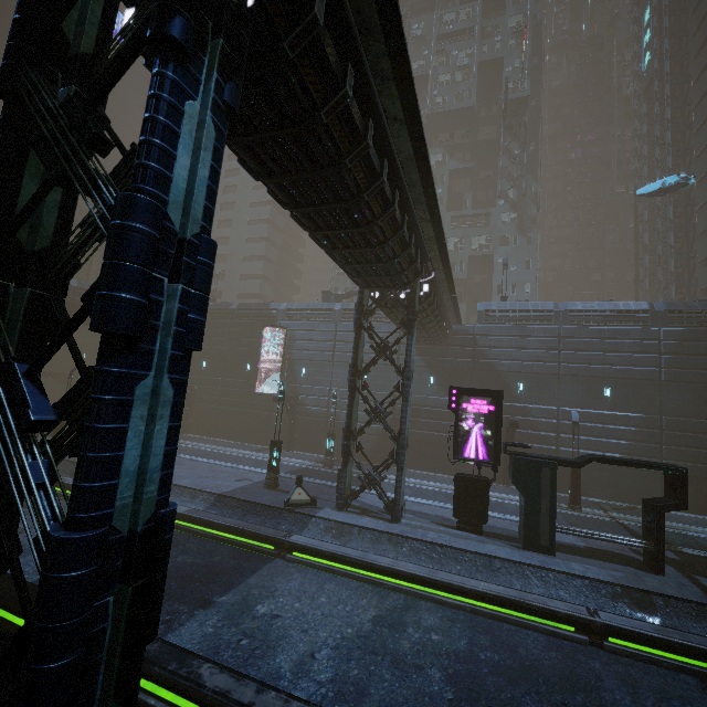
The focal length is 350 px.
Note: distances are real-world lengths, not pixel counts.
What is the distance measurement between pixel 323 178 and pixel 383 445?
2428 cm

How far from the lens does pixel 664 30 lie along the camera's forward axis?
1634 inches

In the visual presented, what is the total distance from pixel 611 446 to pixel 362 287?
20.7 meters

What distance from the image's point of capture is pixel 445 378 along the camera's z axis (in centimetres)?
2859

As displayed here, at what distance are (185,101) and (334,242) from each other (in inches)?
340

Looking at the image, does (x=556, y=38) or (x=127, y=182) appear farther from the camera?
(x=556, y=38)

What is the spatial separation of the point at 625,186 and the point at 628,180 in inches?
101

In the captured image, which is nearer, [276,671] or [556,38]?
[276,671]

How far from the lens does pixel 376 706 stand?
7.20 meters

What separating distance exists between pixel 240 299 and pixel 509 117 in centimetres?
4391

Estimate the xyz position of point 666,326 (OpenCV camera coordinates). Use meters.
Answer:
(21.64, -1.87, 24.42)

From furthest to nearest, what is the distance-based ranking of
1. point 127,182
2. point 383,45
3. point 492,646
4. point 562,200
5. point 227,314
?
point 562,200 → point 227,314 → point 492,646 → point 383,45 → point 127,182

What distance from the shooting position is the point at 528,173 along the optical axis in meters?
42.8

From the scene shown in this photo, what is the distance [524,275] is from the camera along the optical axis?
4112 cm

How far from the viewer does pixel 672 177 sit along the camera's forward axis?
28297mm

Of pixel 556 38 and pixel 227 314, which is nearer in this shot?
pixel 227 314

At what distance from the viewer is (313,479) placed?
2150 cm

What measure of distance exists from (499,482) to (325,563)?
1801cm

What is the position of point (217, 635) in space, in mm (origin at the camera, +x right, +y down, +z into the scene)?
(-3395, 7024, 8797)

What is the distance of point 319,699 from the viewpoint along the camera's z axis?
285 inches

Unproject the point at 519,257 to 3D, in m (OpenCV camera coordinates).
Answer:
(19.56, -11.24, 41.59)

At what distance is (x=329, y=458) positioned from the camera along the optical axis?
25.5m

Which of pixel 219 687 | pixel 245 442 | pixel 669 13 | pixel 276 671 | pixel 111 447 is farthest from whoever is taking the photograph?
pixel 669 13
